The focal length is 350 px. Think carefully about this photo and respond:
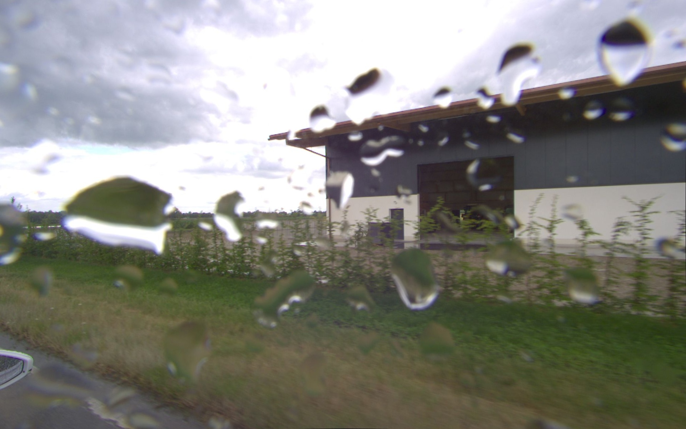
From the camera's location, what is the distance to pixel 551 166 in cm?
1986

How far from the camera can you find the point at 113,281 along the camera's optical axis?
1055 centimetres

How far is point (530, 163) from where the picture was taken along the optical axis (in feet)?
66.9

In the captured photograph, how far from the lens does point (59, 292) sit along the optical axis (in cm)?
827

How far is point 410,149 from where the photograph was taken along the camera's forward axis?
2410 cm

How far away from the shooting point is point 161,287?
382 inches

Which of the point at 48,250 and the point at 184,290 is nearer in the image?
the point at 184,290

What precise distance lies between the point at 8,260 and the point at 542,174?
91.1 ft

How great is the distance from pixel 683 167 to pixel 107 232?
2613cm

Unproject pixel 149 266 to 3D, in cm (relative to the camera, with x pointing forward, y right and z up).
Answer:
(1193, -660, -150)

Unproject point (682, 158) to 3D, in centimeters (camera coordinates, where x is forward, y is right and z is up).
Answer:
(1701, 1645, 293)

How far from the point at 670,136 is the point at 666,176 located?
188cm

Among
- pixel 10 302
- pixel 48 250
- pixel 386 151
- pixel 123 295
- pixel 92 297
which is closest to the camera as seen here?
pixel 10 302

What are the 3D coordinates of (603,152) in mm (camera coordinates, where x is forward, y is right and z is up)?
(18621, 13812, 3506)

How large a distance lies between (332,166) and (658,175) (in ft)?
63.8

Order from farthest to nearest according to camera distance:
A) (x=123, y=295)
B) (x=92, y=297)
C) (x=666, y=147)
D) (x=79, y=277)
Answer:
1. (x=666, y=147)
2. (x=79, y=277)
3. (x=123, y=295)
4. (x=92, y=297)

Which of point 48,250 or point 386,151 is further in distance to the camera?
point 386,151

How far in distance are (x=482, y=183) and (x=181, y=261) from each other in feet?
126

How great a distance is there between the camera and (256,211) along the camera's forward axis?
976 cm

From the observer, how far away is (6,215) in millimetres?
26545

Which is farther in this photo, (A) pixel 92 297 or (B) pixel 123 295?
(B) pixel 123 295

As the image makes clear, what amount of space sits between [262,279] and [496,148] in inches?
687

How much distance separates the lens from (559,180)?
19656 mm
